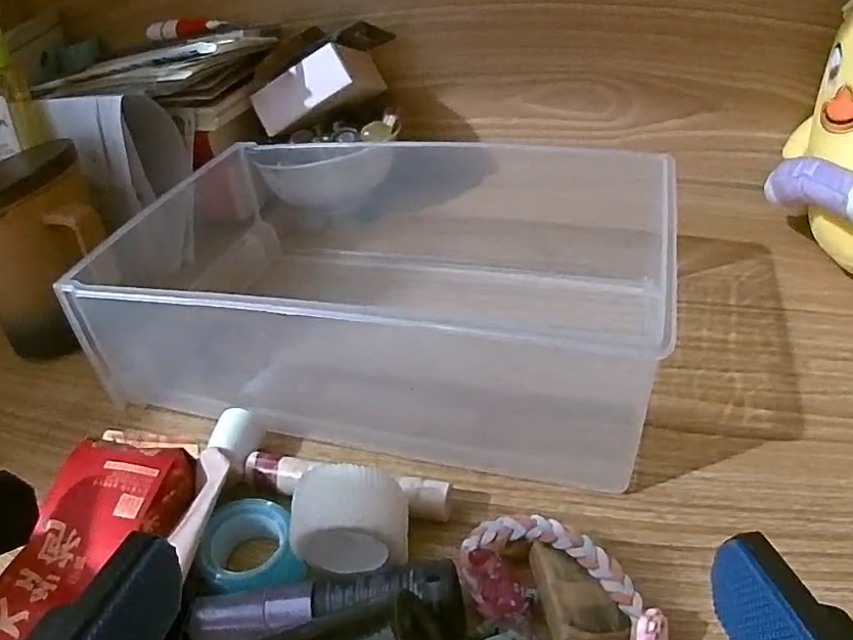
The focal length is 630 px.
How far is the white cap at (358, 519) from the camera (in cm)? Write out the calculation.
Physical span ≈ 3.9 cm
Edges: (290, 519), (408, 519)
Apparent span = 408 - 290 = 118 px
Depth = focal length × physical span / apparent span = 630 × 3.9 / 118 = 20.8 cm
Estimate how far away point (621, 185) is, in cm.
30.5
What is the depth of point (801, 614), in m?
0.08
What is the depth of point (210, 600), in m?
0.19
